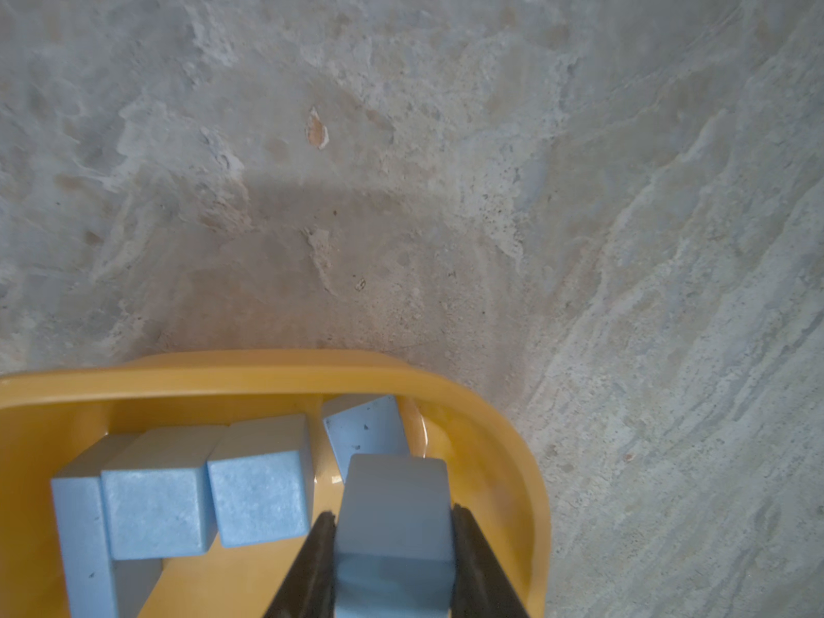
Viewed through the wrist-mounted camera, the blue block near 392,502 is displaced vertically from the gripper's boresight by 12 mm up.
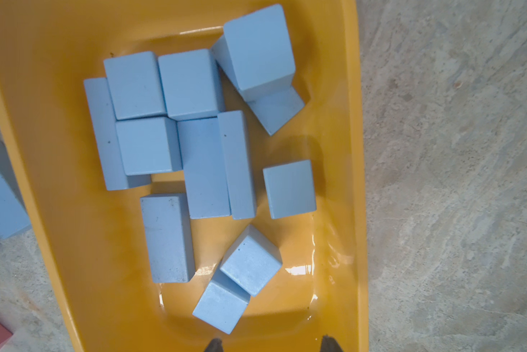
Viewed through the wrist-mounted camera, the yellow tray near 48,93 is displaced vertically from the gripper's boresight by 81 mm up.
